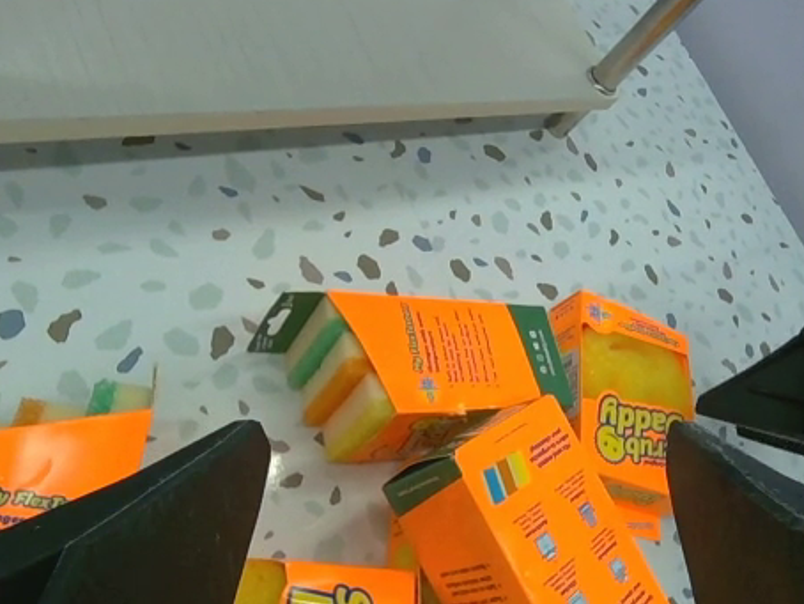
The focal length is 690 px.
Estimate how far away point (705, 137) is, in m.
0.783
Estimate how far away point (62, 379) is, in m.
0.323
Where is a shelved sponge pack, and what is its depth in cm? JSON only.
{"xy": [394, 374], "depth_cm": 33.6}
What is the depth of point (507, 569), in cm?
28.5
